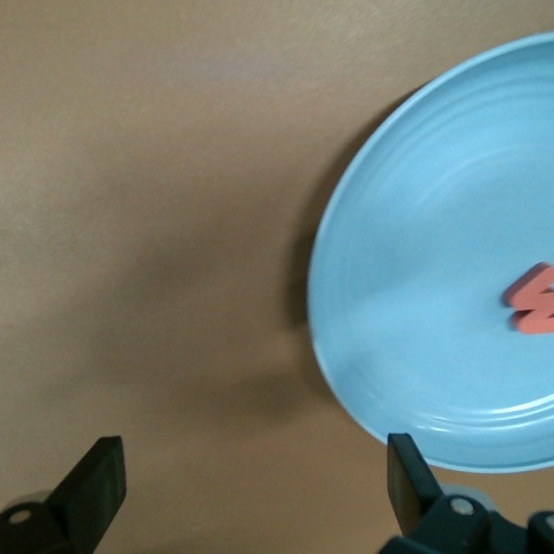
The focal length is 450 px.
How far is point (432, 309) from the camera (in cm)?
21.2
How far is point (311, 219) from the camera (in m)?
0.201
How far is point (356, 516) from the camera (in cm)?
26.6
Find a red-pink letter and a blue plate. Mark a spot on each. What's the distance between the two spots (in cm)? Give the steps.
Red-pink letter: pixel (538, 300), depth: about 20.5 cm
Blue plate: pixel (492, 247), depth: about 20.3 cm
Offset in the image plane: about 3.3 cm
Depth offset = 20.5 - 20.3 = 0.2 cm
Straight-line distance = sqrt(offset in the image plane^2 + depth offset^2) = sqrt(3.3^2 + 0.2^2) = 3.3 cm
